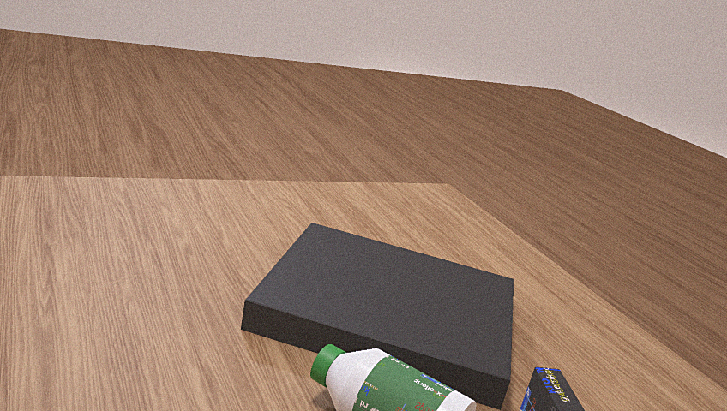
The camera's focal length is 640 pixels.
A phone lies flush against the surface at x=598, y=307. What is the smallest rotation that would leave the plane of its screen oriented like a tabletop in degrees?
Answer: 0
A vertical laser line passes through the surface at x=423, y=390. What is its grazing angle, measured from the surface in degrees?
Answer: 77
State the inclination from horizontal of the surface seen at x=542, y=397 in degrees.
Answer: 90
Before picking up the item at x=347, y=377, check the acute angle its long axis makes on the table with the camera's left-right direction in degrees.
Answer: 33
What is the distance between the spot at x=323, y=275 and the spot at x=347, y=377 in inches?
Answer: 6.7
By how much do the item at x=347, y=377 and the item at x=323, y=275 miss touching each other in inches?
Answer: 1.3
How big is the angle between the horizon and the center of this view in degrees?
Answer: 22
